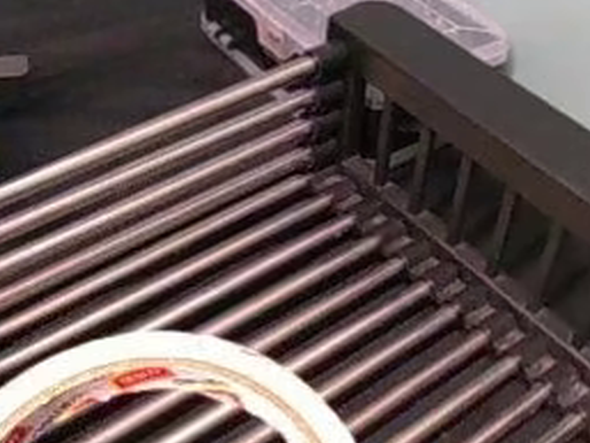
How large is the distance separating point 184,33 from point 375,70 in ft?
0.606

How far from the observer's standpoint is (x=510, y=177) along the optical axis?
0.324m

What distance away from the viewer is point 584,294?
33.6 centimetres

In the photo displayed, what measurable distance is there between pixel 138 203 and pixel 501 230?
140mm

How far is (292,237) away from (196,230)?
0.140ft

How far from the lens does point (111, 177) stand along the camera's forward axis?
337mm

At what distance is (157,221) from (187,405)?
7.9 centimetres

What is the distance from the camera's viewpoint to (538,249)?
1.149 ft

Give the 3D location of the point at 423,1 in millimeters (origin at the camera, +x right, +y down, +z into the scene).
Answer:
(65, -111, 456)

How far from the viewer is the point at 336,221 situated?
394 mm

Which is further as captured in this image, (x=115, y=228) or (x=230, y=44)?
(x=230, y=44)

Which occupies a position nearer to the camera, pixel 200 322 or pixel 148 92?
pixel 200 322

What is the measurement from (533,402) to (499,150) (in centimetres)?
9.5

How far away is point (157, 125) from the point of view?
0.337 m

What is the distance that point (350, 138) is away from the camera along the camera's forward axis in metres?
0.404

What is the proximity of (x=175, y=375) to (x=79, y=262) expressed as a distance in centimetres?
16.4

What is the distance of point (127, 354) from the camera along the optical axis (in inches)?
7.66

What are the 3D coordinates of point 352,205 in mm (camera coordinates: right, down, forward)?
(26, -7, 403)

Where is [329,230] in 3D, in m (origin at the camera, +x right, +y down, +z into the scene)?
(0.015, 0.004, 0.390)

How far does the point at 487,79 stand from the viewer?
346 millimetres
